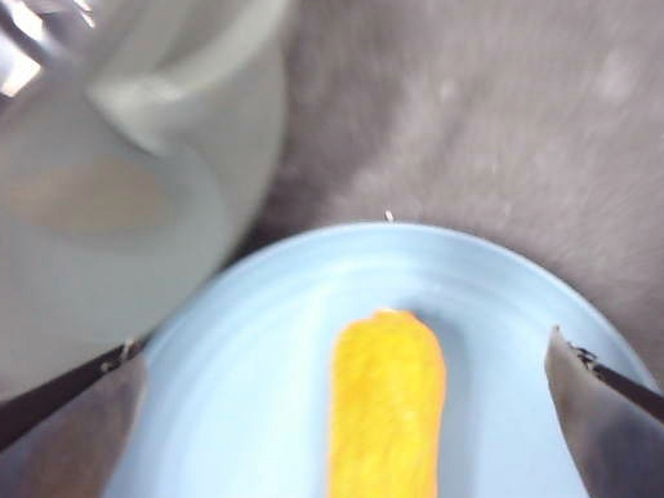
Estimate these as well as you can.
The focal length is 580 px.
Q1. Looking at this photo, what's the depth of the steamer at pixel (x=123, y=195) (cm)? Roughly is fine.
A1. Roughly 18cm.

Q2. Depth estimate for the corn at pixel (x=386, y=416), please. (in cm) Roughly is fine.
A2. Roughly 19cm.

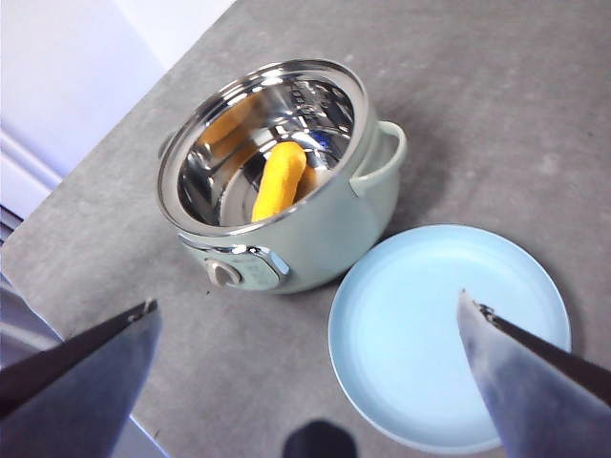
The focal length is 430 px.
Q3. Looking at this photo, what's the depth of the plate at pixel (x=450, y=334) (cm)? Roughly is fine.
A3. Roughly 39cm.

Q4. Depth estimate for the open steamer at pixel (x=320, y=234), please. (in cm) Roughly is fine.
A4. Roughly 39cm.

